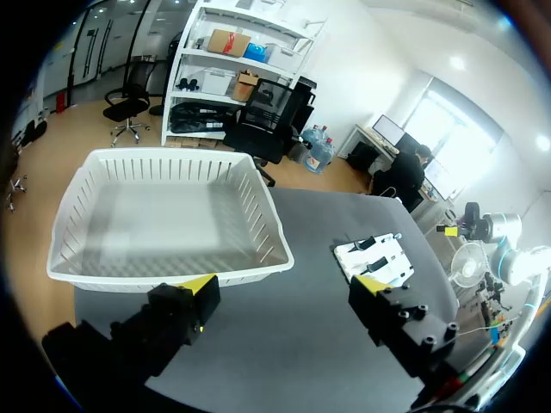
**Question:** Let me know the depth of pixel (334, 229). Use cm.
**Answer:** I'd estimate 42.8 cm.

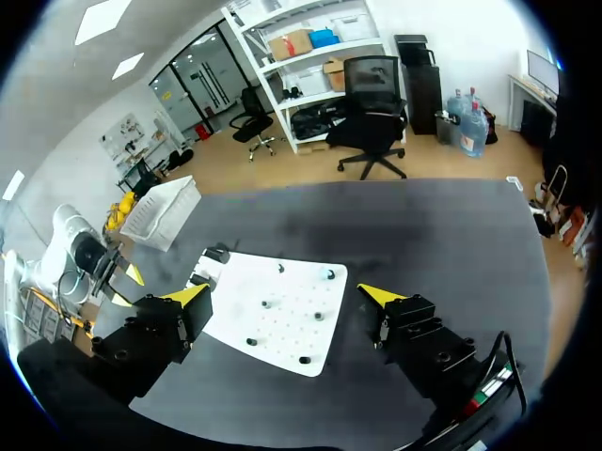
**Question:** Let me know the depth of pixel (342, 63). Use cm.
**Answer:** I'd estimate 113.9 cm.

